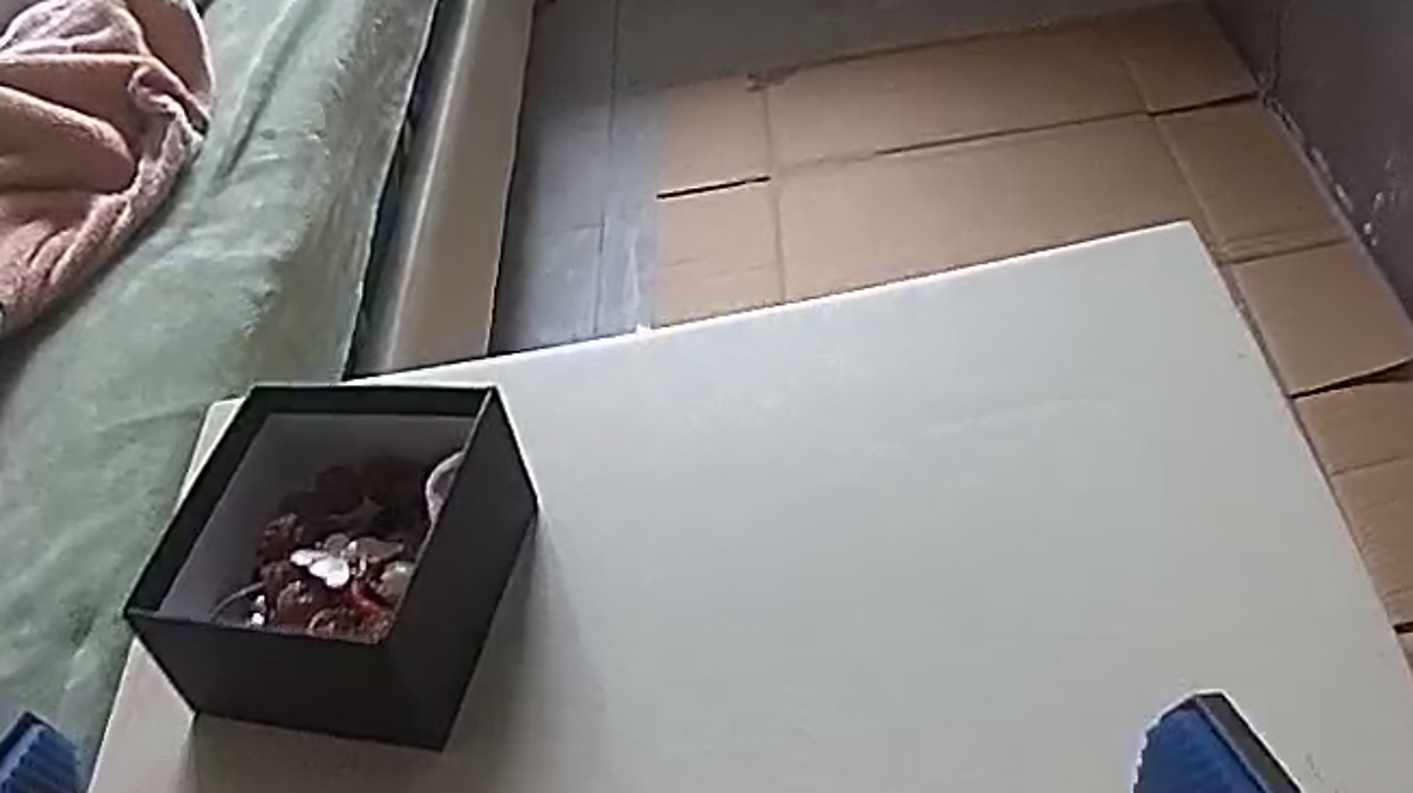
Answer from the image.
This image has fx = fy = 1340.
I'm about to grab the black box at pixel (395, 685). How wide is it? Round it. Approximately 13 centimetres.
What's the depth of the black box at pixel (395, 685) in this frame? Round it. 41 centimetres from the camera.
